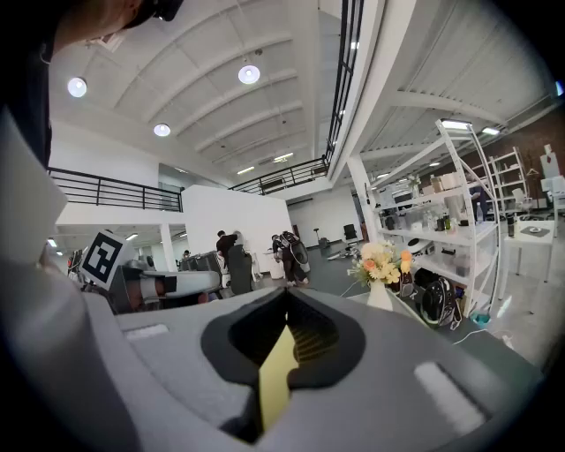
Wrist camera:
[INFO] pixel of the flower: (381, 263)
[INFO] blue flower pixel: Not visible.
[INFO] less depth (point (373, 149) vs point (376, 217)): Point (376, 217).
